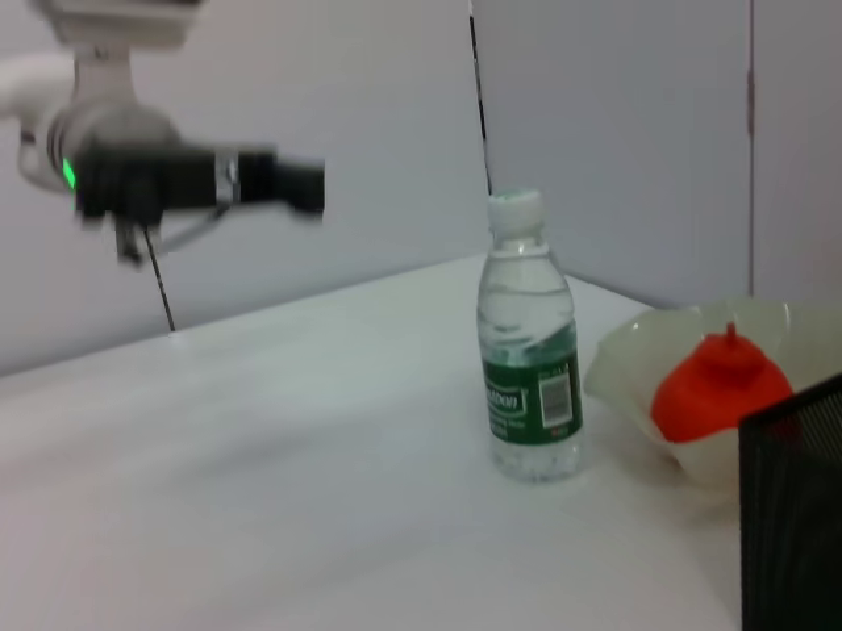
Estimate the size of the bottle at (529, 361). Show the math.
Actual size ≈ 17.7 cm
Endpoints: (512, 194), (542, 480)
Apparent size = sqrt((542 - 512)^2 + (480 - 194)^2) = 288 px
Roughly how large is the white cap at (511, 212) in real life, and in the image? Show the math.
Actual size ≈ 3.1 cm
Endpoints: (490, 216), (544, 208)
Apparent size = sqrt((544 - 490)^2 + (216 - 208)^2) = 55 px
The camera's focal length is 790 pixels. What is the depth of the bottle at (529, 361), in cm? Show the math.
Distance from the camera = focal length * actual size / apparent size = 790 * 17.7 / 288 = 48.6 cm
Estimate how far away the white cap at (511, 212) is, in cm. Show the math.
Distance from the camera = focal length * actual size / apparent size = 790 * 3.1 / 55 = 44.5 cm
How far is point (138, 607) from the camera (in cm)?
44.1
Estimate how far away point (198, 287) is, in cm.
89.4
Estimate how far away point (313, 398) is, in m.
0.664
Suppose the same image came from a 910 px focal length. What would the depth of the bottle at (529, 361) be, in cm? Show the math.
Distance from the camera = focal length * actual size / apparent size = 910 * 17.7 / 288 = 55.9 cm
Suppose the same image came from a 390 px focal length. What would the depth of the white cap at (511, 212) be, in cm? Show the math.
Distance from the camera = focal length * actual size / apparent size = 390 * 3.1 / 55 = 22.0 cm
